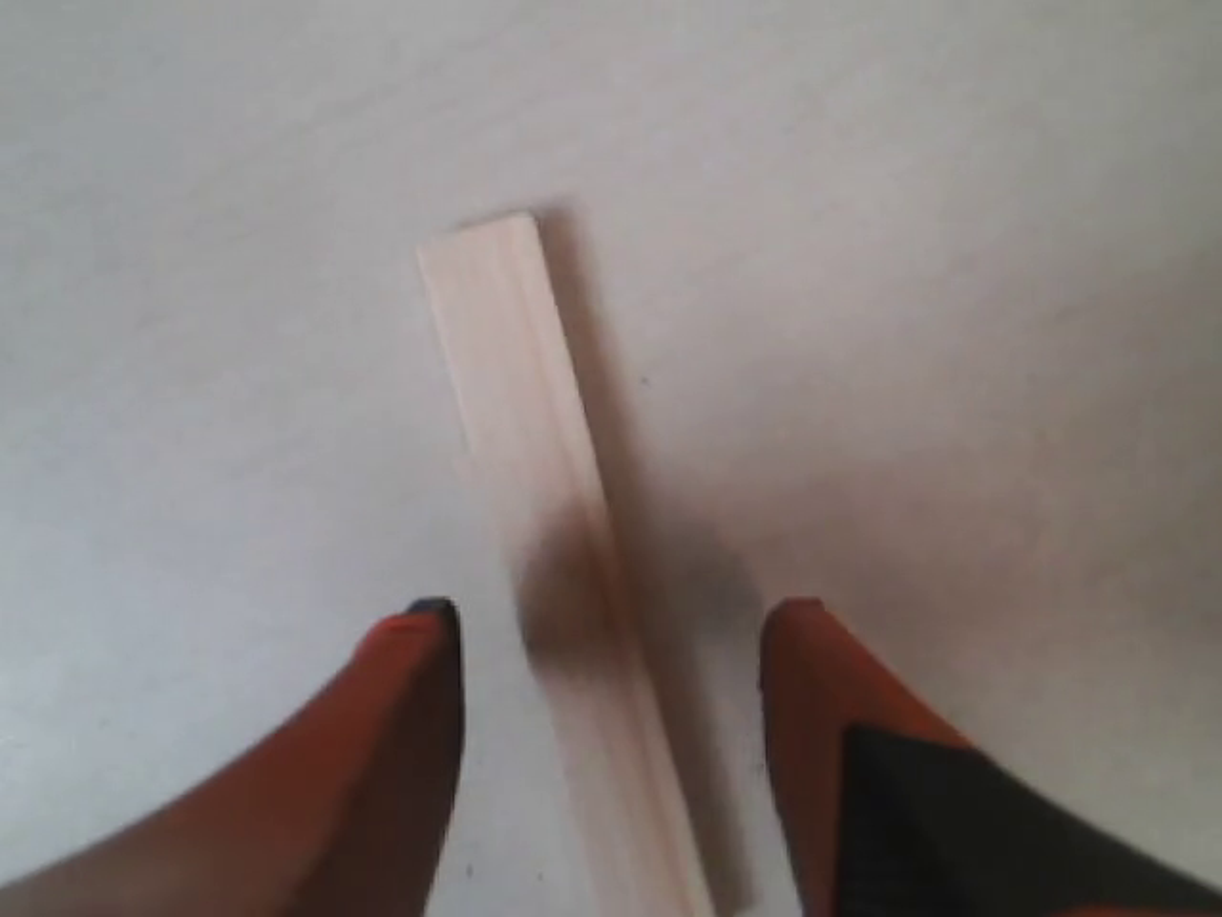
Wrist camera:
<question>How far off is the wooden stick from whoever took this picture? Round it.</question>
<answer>Depth: 14 cm.</answer>
